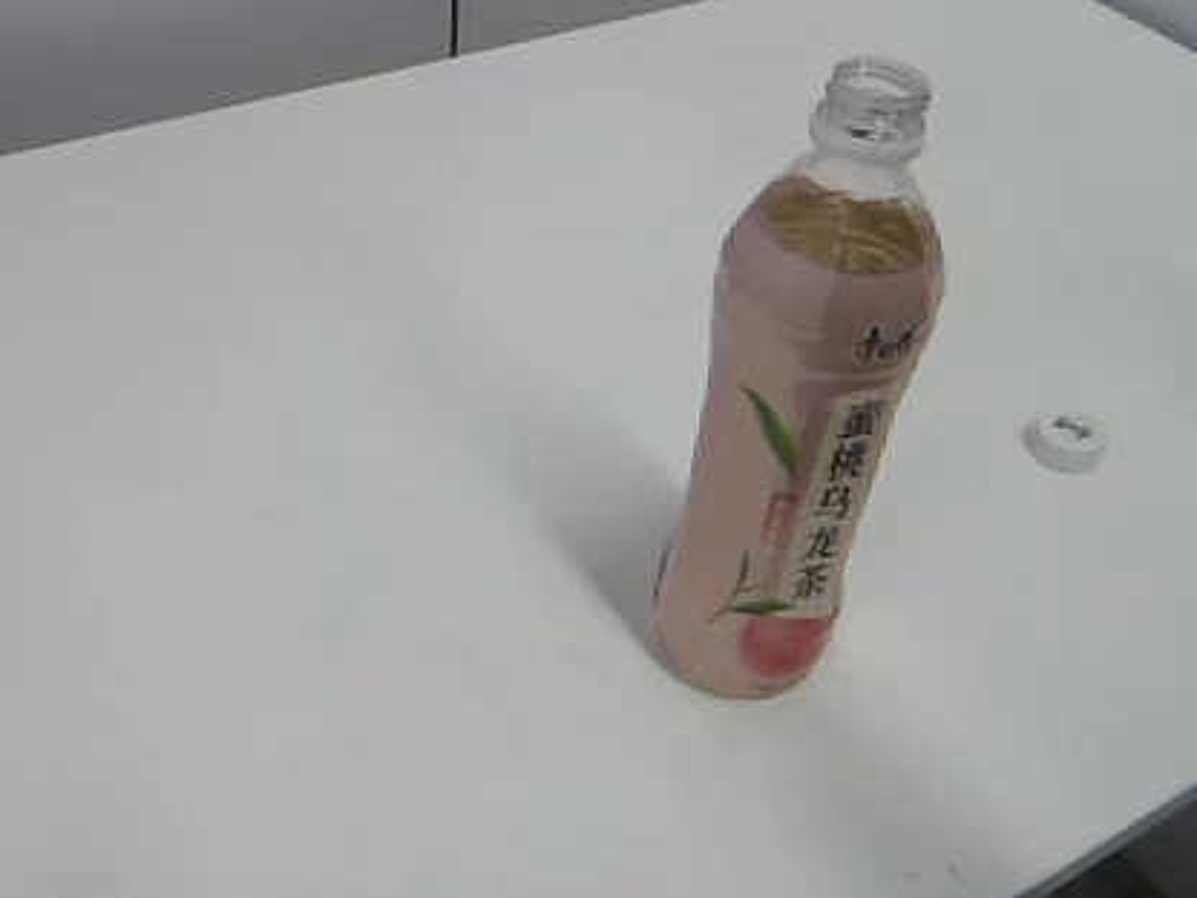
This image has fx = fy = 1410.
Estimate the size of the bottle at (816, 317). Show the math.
Real size ≈ 17.4 cm
Endpoints: (697, 682), (900, 64)
Apparent size = √((900 - 697)² + (682 - 64)²) = 650 px
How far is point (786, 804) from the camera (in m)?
0.385
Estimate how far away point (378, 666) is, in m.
0.407
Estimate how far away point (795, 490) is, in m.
0.354
